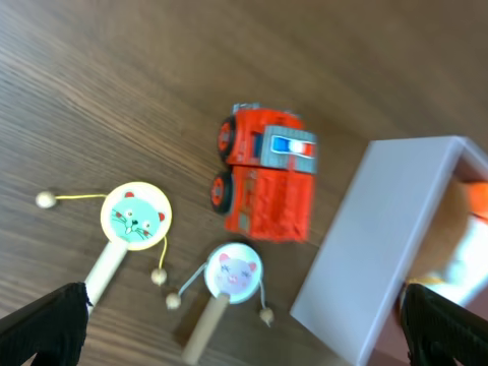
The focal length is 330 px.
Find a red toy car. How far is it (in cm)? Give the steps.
Pixel: (262, 193)
Endpoints: (256, 238), (273, 110)
Size in pixels = sqrt((273 - 256)**2 + (238 - 110)**2) = 129 px
Physical size ~ 9.2 cm
Depth = focal length * physical size / size in pixels = 330 * 9.2 / 129 = 23.5 cm
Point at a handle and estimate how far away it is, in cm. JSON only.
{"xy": [212, 313], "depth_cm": 26.5}
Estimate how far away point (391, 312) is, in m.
0.360
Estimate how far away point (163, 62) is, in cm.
25.2
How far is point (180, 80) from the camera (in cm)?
25.8
